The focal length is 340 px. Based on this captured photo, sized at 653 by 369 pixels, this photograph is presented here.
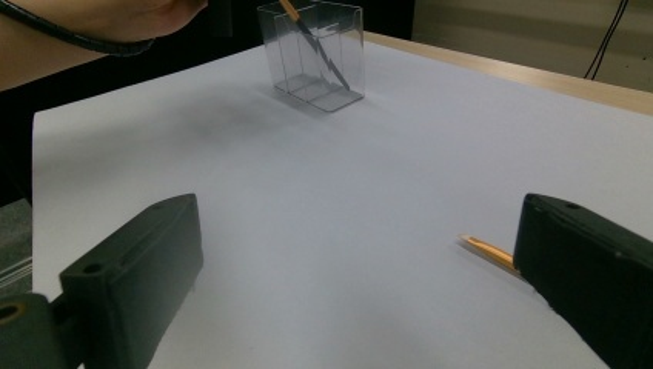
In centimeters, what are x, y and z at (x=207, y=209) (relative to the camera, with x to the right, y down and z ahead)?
(-9.8, 2.2, 27.6)

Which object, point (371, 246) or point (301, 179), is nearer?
point (371, 246)

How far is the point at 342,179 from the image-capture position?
287 mm

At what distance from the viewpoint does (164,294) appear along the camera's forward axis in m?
0.070

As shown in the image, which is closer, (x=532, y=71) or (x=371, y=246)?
(x=371, y=246)

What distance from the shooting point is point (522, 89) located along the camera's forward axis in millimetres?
378

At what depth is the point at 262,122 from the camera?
386mm

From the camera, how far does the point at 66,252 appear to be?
25.6 centimetres

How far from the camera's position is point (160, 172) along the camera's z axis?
1.074 feet

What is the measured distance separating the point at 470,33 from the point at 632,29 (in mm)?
541

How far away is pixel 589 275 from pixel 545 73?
481mm

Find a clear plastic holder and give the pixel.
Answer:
[318, 54]

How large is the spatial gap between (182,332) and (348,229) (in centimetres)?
12.3

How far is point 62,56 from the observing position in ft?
0.957

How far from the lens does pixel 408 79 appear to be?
432mm

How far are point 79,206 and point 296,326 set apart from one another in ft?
0.794

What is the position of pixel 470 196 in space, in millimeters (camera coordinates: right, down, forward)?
(110, 9, 255)

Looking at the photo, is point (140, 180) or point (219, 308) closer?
point (219, 308)
